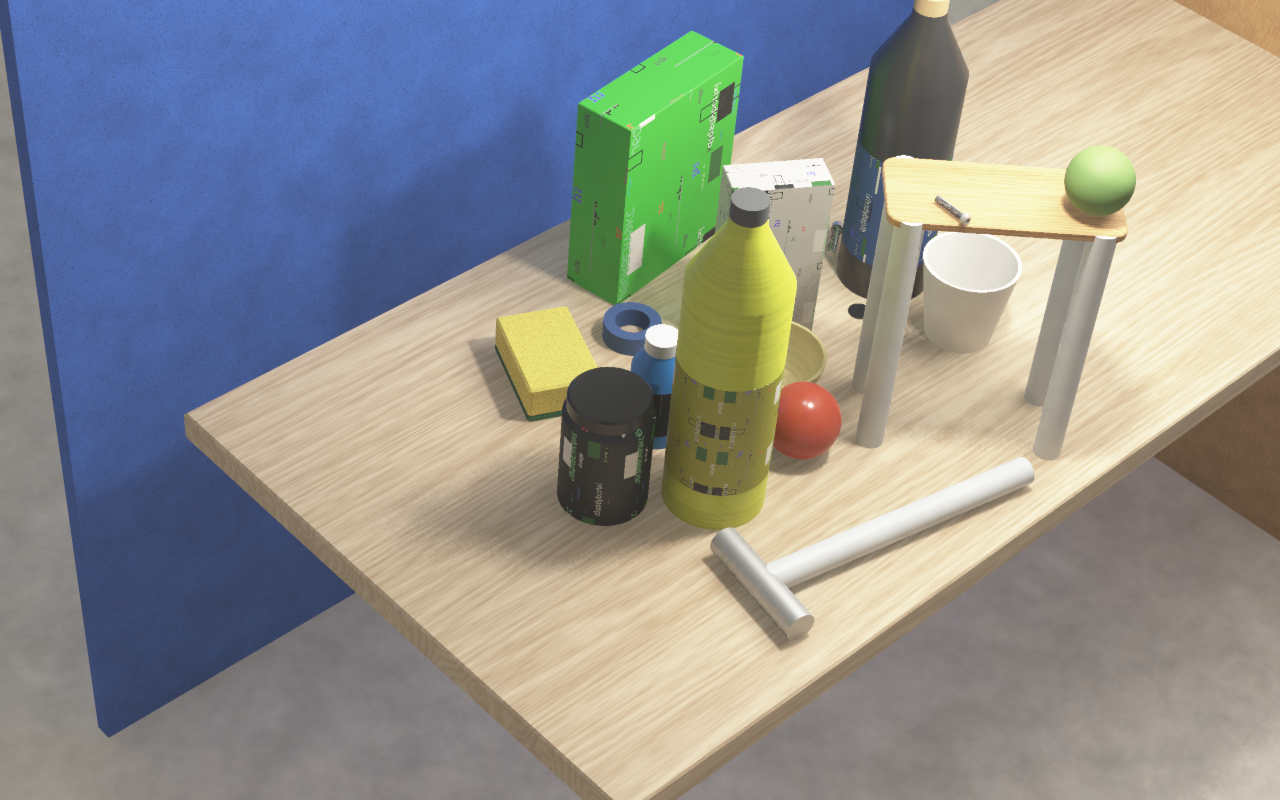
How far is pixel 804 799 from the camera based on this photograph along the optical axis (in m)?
2.438

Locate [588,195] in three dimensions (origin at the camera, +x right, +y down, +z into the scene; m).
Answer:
(-0.046, -0.184, 2.025)

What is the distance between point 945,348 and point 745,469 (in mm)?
320

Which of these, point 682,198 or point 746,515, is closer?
point 746,515

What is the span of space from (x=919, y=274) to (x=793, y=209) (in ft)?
0.651

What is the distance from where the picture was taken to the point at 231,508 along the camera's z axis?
2.369 m

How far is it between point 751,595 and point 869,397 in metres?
0.225

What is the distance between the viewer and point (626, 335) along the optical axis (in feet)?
6.632

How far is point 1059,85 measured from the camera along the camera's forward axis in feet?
7.898

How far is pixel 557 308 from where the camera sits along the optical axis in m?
2.015

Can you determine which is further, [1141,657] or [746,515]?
[1141,657]

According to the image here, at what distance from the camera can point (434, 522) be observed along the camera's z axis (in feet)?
6.093

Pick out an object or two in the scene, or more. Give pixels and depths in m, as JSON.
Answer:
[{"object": "ball", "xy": [1100, 180], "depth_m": 1.782}]

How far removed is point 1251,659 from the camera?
263.8cm

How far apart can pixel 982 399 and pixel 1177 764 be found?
70.2 centimetres

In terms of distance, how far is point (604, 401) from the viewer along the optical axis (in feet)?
5.924

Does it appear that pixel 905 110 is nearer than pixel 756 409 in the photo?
No

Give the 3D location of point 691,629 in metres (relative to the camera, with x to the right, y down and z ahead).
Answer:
(0.041, 0.182, 1.789)
